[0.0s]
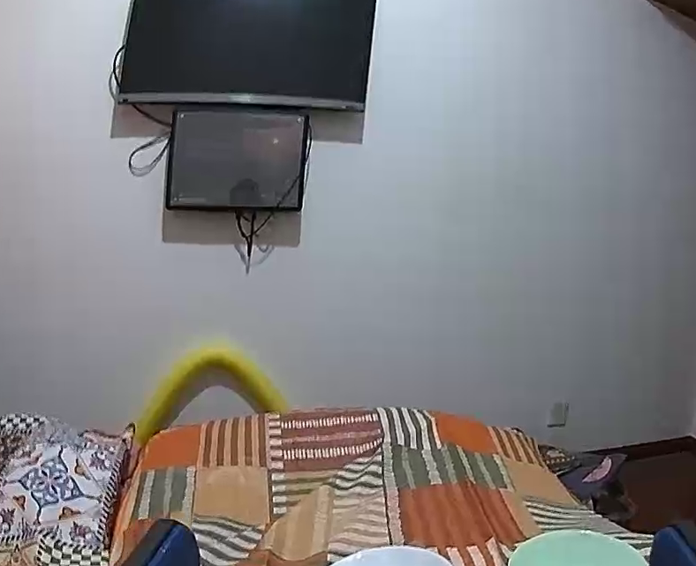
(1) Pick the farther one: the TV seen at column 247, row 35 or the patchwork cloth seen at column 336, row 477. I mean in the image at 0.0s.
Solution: TV
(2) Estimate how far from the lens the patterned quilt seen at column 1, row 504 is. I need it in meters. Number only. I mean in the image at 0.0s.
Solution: 0.66
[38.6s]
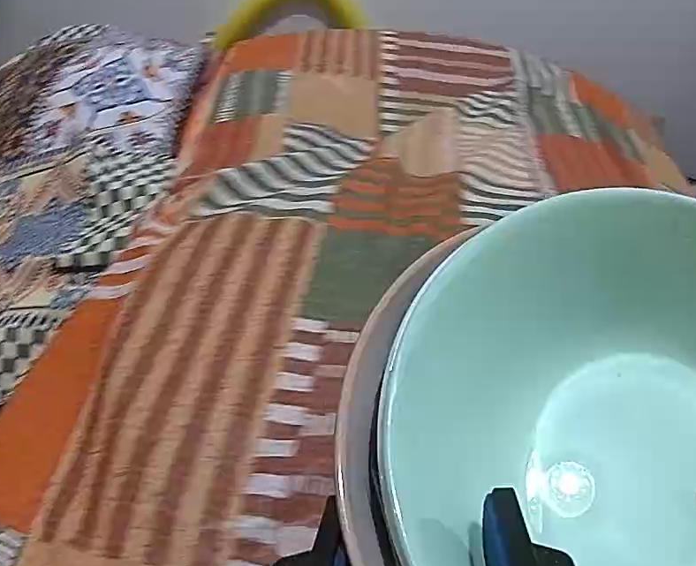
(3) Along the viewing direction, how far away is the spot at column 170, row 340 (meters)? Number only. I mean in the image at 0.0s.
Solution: 1.58
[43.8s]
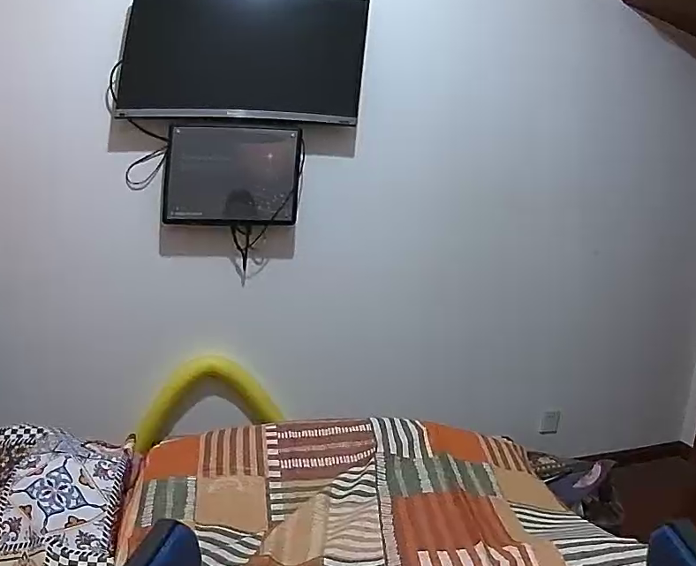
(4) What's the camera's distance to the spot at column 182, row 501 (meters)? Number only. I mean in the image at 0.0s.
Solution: 0.73
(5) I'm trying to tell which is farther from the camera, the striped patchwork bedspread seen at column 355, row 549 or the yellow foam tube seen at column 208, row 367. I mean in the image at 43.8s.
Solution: yellow foam tube
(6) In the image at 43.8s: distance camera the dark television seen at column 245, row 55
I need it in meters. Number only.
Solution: 1.50
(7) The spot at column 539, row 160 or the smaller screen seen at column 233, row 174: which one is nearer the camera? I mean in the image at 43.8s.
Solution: smaller screen seen at column 233, row 174
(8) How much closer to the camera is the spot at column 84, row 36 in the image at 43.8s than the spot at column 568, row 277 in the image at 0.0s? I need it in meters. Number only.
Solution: 0.44
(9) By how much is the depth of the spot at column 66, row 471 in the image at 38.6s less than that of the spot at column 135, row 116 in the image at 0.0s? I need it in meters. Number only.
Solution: 1.21
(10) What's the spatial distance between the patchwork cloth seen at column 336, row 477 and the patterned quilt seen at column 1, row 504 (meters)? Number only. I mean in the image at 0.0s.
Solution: 0.54
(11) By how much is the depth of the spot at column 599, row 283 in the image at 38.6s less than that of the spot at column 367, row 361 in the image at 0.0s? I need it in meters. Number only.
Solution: 1.59
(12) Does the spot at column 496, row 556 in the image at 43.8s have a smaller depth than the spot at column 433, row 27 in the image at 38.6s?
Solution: yes
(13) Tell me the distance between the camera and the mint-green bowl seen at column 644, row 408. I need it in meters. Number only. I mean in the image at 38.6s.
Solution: 0.14
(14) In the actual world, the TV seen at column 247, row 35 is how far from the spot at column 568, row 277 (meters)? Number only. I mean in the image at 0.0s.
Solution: 1.37
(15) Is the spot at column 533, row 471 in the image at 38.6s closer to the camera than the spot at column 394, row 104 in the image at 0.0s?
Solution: yes
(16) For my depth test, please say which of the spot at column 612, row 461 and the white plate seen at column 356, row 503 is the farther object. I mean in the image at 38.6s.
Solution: spot at column 612, row 461
